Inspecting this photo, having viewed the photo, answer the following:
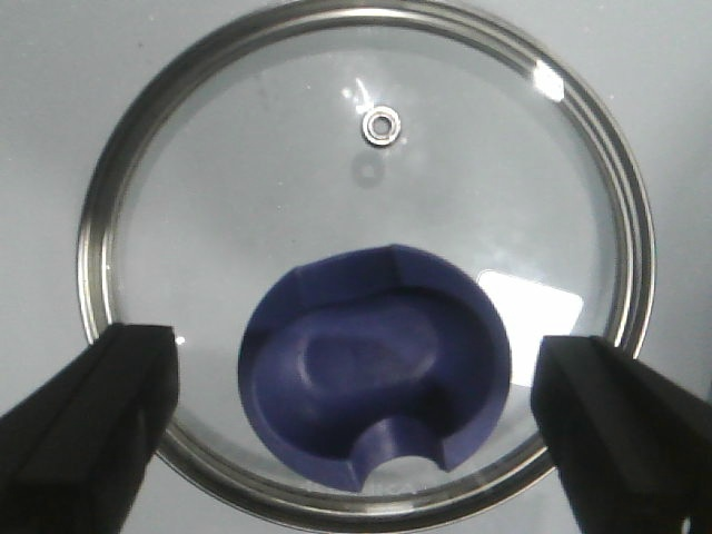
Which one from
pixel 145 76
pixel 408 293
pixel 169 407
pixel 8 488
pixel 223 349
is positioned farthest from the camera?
pixel 223 349

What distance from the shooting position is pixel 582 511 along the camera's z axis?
3.21 inches

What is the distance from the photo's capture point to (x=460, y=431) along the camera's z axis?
0.418 ft

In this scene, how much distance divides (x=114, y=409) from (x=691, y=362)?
0.183 meters

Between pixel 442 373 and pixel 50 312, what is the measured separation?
127 mm

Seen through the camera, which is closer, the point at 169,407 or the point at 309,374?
the point at 169,407

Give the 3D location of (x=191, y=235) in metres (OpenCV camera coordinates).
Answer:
(-0.051, -0.002, 0.170)

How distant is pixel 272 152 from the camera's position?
6.45 inches

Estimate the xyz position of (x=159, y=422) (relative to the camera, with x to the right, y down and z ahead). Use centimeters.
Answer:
(-3.3, 3.0, 9.2)

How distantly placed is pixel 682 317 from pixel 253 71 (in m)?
0.157

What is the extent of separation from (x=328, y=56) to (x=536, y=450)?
5.79 inches

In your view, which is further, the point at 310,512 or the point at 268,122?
the point at 310,512

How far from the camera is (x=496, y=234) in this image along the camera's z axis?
0.173m

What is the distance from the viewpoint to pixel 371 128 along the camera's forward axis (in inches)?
6.40

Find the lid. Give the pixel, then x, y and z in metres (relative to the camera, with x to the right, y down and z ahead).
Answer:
(367, 145), at (0.003, -0.029, 0.164)

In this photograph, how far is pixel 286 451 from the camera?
127 mm

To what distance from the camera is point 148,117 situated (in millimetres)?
159

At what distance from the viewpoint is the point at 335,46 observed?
0.511 ft
